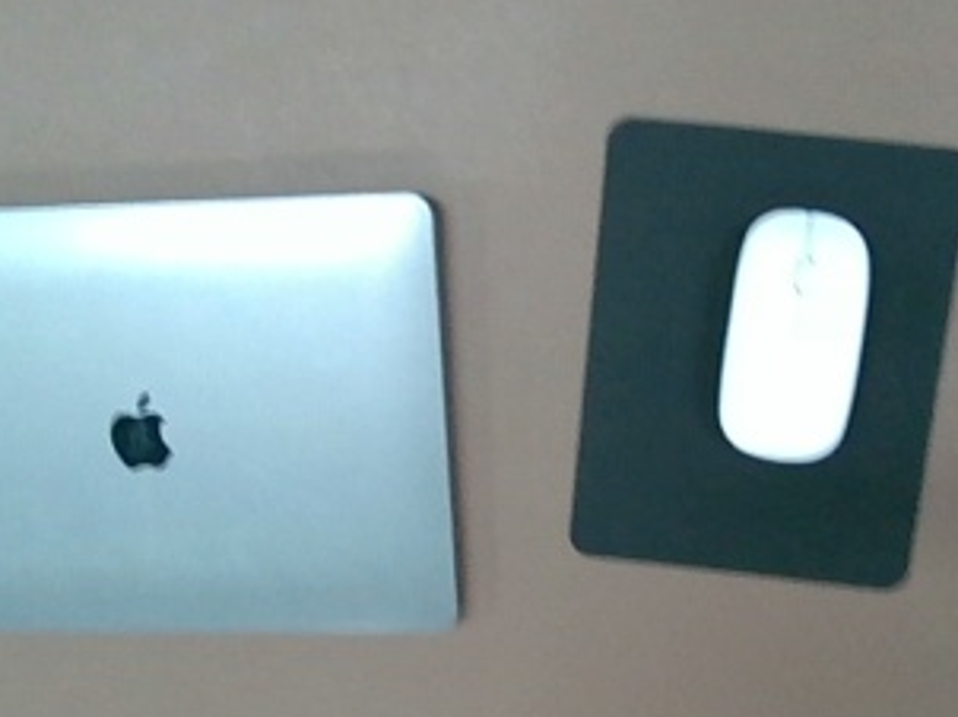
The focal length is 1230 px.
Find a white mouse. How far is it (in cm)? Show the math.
Pixel: (804, 268)
Endpoints: (776, 462), (812, 210)
Size in the image = sqrt((812 - 776)^2 + (462 - 210)^2) = 255 px
Actual size: about 11.5 cm
Depth = focal length * actual size / size in the image = 1230 * 11.5 / 255 = 55.5 cm
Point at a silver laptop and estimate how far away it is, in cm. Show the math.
Pixel: (153, 414)
Endpoints: (127, 203), (144, 628)
Size in the image = sqrt((144 - 127)^2 + (628 - 203)^2) = 425 px
Actual size: about 21.3 cm
Depth = focal length * actual size / size in the image = 1230 * 21.3 / 425 = 61.6 cm
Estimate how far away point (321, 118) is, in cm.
56.5
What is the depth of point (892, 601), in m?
0.598
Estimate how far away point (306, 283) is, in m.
0.575
